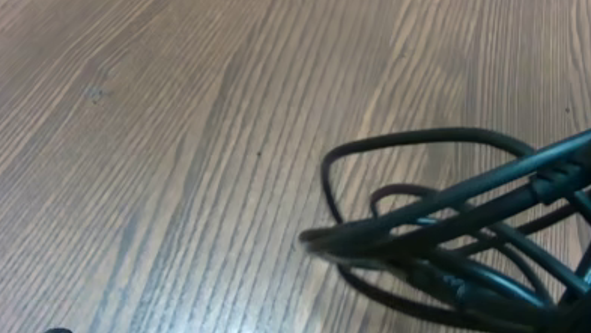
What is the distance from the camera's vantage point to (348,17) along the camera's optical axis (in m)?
0.459

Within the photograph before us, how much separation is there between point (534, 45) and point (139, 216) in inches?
15.08

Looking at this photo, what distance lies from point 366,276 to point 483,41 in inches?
10.69

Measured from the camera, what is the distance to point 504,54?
44.4 centimetres

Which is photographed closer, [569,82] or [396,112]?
[396,112]

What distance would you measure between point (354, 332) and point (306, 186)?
106 millimetres

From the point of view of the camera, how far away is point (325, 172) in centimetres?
35.0

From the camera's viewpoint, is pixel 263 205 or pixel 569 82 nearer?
pixel 263 205

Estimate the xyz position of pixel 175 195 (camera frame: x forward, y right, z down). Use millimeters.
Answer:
(331, -80, 19)

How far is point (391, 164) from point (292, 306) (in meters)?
0.131

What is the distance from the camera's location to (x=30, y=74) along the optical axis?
1.272 feet

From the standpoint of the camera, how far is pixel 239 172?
0.345 m

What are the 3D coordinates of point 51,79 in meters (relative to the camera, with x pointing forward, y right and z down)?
(0.386, -0.186, -0.067)

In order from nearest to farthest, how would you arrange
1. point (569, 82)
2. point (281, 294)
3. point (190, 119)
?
point (281, 294) < point (190, 119) < point (569, 82)

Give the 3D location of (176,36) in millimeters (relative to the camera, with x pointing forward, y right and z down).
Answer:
(425, -100, -109)

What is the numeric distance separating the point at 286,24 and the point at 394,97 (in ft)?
0.401

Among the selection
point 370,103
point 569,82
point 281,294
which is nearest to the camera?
point 281,294

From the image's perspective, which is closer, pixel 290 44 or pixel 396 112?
pixel 396 112

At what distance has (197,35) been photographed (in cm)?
42.8

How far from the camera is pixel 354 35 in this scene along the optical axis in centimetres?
44.4

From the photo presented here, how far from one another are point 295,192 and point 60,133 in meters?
0.172

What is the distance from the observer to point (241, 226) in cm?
32.0

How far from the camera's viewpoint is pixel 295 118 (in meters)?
0.379
